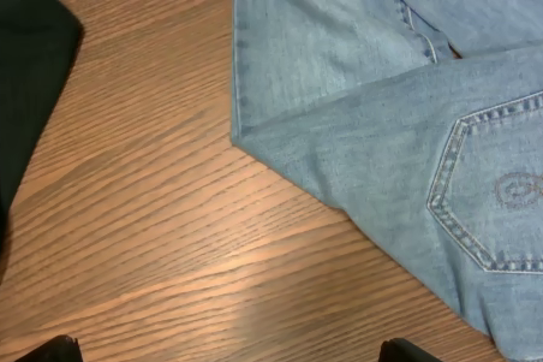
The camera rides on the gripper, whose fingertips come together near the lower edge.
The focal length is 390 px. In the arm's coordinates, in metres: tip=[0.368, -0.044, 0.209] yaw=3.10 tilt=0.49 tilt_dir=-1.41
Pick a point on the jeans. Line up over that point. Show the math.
Jeans: at (424, 181)
Spot straight below the gripper: (259, 273)
Offset right in the picture: about 0.119 m
Offset up in the picture: about 0.070 m
Picture right, in the arm's axes = (cos(yaw), sin(yaw)) = (cos(3.10), sin(3.10)) = (-0.999, 0.042)
Picture up, in the arm's axes = (-sin(yaw), cos(yaw)) = (-0.042, -0.999)
Move = offset right * picture right + offset up * picture up = 0.119 * (-0.999, 0.042) + 0.070 * (-0.042, -0.999) = (-0.122, -0.065) m
Goal = tip + move = (0.368, -0.044) + (-0.122, -0.065) = (0.246, -0.109) m
Distance to move = sqrt((-0.122)^2 + (-0.065)^2) = 0.138 m
Lined up to begin with (within 0.02 m)? 0.138 >= 0.02, so no
